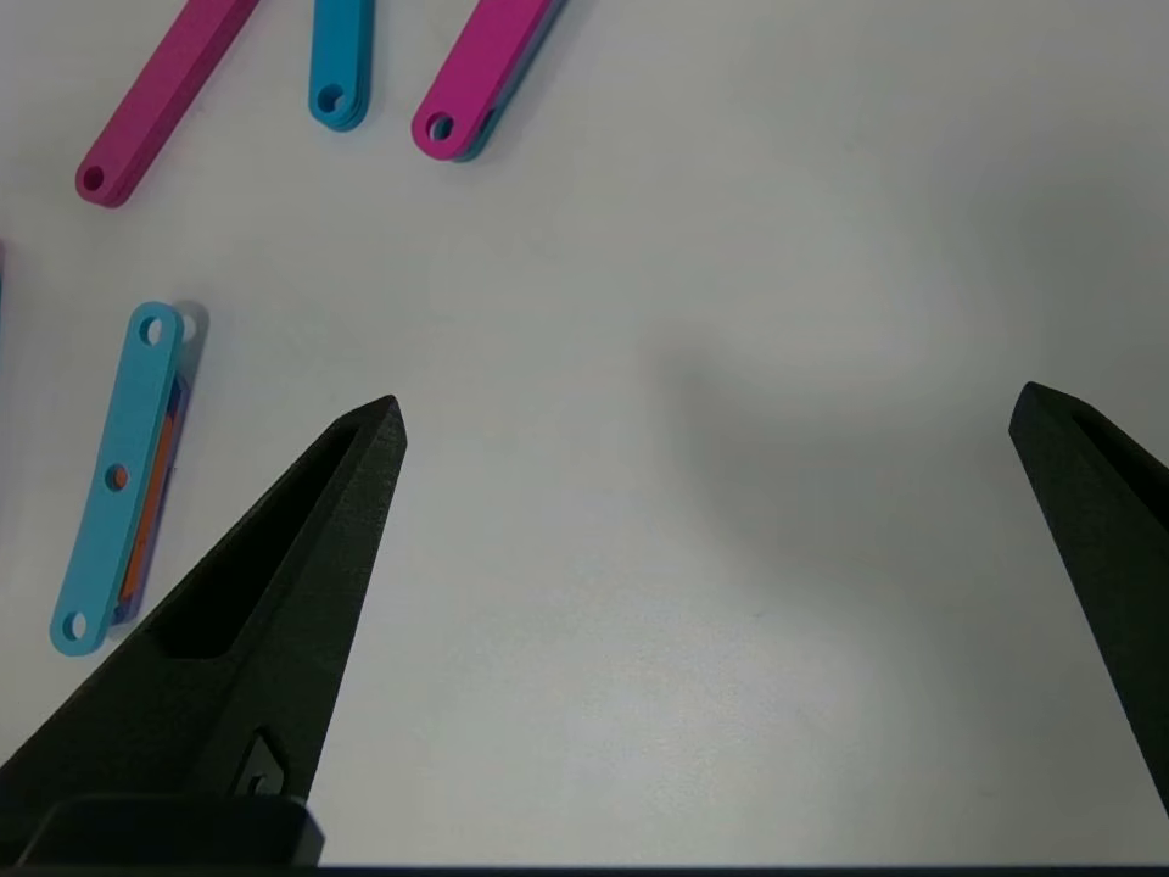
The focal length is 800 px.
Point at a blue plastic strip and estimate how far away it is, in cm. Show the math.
Pixel: (146, 369)
Opposite edges: (73, 654), (164, 305)
Size in pixels = √((164 − 73)² + (654 − 305)²) = 361 px
Physical size ≈ 11.7 cm
Distance = focal length × physical size / size in pixels = 800 × 11.7 / 361 = 25.9 cm
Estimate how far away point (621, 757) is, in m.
0.223
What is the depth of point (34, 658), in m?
0.276
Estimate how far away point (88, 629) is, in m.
0.255
